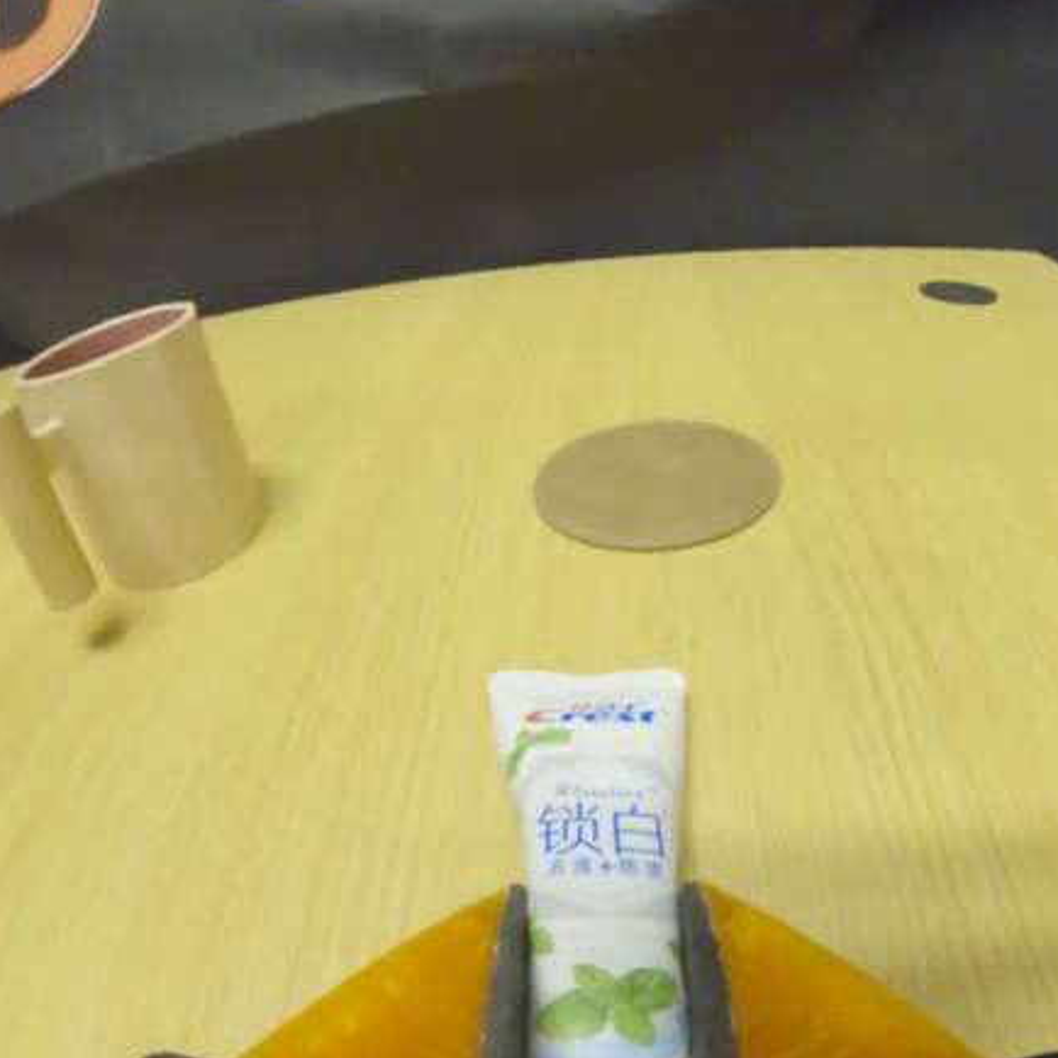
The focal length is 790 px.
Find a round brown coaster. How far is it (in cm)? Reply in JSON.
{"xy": [664, 483], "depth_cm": 29.2}
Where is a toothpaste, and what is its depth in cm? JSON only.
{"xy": [586, 727], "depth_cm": 17.5}
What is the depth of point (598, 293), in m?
0.51
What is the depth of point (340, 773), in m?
0.19
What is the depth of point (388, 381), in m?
0.42
